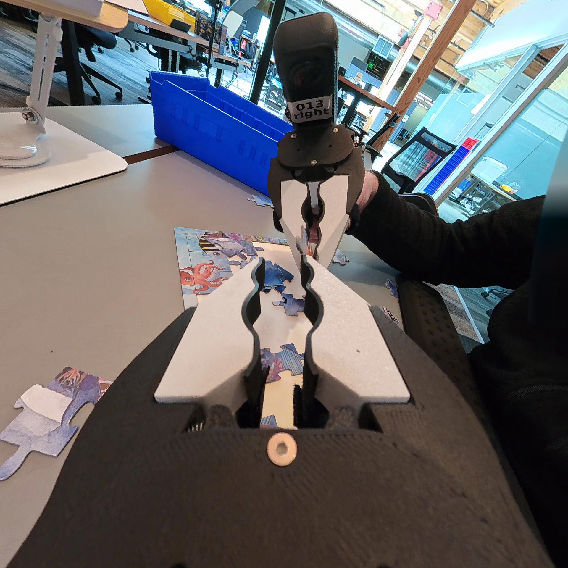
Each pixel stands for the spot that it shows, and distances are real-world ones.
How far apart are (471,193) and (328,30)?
563.2 centimetres

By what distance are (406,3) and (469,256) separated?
725.4 centimetres

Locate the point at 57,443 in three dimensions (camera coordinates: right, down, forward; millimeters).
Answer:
(-137, 97, 144)

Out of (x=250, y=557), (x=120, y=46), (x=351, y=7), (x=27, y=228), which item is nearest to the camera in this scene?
(x=250, y=557)

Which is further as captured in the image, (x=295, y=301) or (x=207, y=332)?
(x=295, y=301)

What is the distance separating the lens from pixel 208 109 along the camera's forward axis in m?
0.417

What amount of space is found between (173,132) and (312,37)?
0.405 m

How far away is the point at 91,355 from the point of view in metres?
0.183

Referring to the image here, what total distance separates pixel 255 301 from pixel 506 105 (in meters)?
5.973

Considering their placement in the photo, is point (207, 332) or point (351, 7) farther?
point (351, 7)

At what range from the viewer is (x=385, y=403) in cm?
6.2

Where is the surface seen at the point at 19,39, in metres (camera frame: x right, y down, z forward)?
(-2.743, -2.540, 2.476)

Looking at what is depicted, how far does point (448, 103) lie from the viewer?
15.961ft

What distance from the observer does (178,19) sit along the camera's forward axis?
6.285ft

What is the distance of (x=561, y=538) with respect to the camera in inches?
8.22

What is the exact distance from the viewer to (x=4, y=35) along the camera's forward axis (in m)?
2.400

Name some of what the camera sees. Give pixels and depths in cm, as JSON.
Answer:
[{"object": "white label", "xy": [310, 111], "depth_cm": 21.7}]

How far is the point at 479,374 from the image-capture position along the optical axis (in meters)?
0.317
